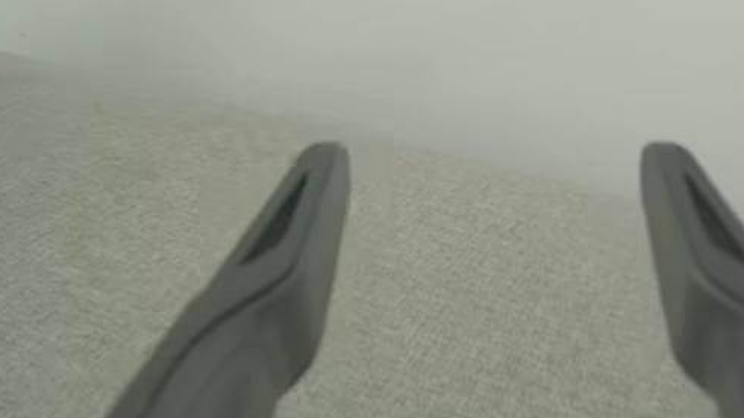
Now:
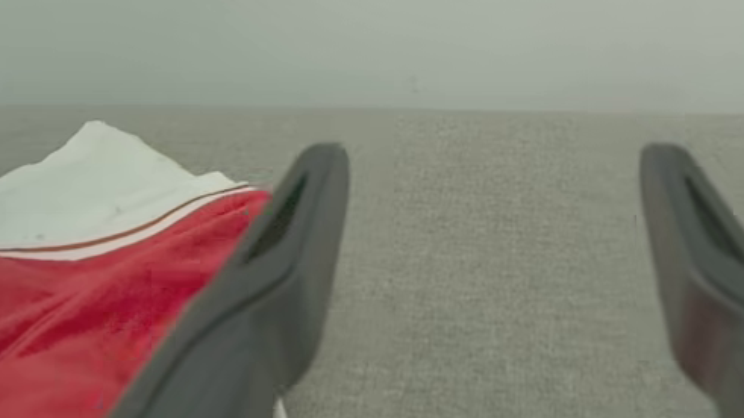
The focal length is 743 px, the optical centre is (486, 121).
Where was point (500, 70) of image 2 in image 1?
out of view
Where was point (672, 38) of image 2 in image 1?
out of view
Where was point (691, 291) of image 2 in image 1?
on the gripper
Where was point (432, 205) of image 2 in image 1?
out of view
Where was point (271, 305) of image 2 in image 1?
on the gripper
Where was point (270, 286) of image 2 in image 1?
on the gripper
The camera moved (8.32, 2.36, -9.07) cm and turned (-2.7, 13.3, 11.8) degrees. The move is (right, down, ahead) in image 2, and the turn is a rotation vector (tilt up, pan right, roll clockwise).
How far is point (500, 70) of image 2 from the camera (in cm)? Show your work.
Match in image 1: out of view, so can't triangulate
Estimated depth ≈ 60.9 cm
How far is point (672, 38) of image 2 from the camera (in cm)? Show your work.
Match in image 1: out of view, so can't triangulate
Estimated depth ≈ 58.3 cm
